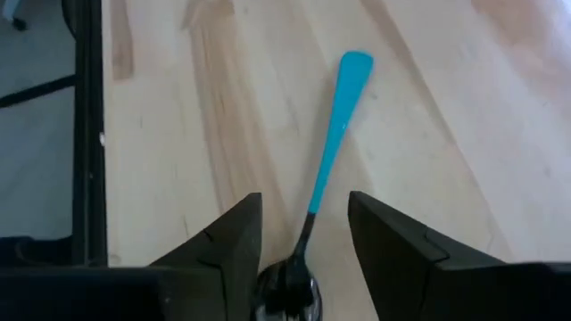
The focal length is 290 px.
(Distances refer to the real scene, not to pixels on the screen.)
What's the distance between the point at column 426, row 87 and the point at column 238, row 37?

The distance from the point at column 426, row 87 to the point at column 238, row 37 is 11.7 cm.

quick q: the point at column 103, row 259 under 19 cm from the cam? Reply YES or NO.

YES

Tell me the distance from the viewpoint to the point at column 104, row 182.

The distance between the lens and the point at column 104, row 182 is 16.8 cm.

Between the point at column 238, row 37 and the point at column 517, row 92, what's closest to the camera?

Measured from the camera, the closer of the point at column 238, row 37 and the point at column 517, row 92 is the point at column 517, row 92.

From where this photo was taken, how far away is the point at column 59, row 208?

The photo places the point at column 59, row 208 at a depth of 18.8 cm.

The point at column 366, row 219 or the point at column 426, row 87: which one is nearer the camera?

Of the point at column 366, row 219 and the point at column 426, row 87, nearest the camera position is the point at column 366, row 219.

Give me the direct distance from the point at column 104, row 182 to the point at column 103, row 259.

The point at column 104, row 182 and the point at column 103, row 259 sit about 4.3 cm from each other.

